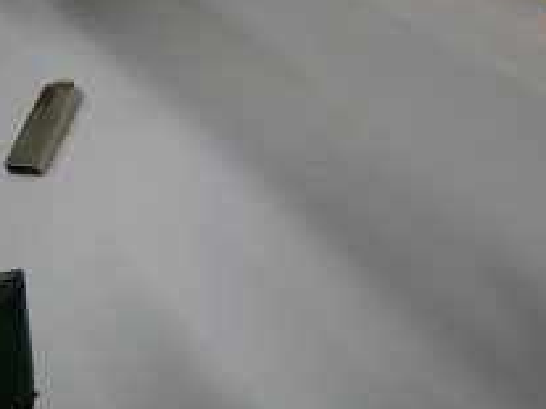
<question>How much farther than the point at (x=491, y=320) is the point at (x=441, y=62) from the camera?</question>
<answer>approx. 5.1 cm</answer>
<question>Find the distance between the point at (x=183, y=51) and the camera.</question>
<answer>approx. 20.5 cm</answer>
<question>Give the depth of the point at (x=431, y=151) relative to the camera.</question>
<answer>approx. 16.6 cm</answer>
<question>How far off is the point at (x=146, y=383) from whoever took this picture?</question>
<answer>approx. 13.5 cm</answer>
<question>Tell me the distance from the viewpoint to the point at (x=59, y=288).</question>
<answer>approx. 15.3 cm</answer>
